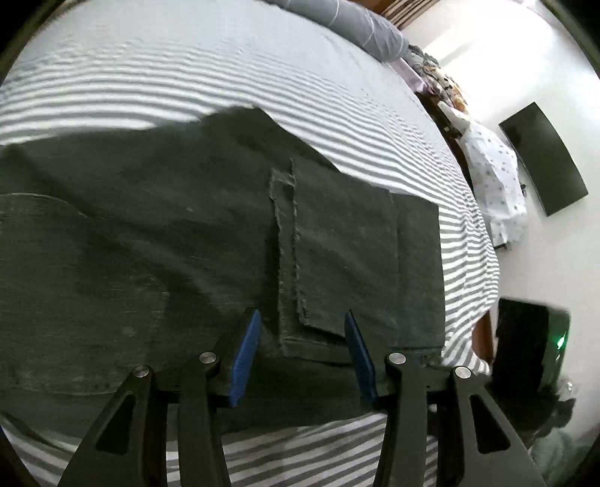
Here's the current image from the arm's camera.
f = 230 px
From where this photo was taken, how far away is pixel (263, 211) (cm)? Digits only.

15.9

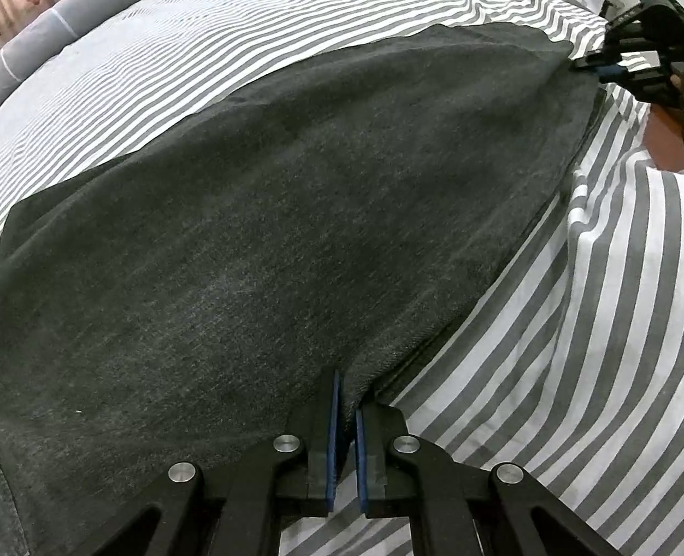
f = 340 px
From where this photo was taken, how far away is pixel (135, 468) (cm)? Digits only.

9.7

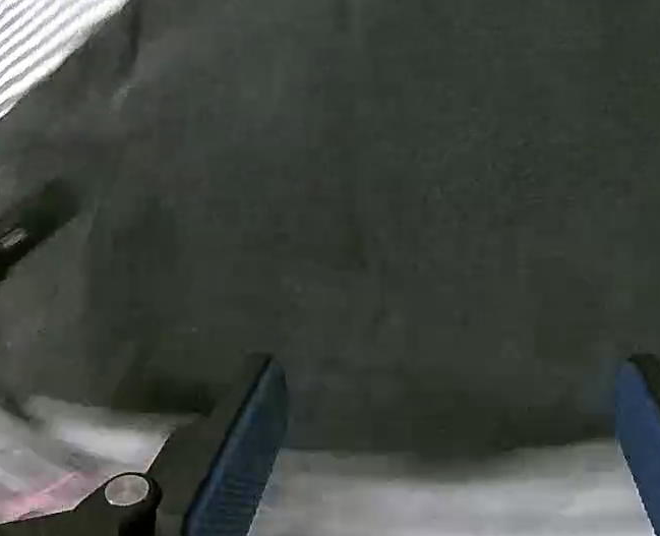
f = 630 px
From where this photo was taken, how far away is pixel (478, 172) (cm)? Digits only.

18.2

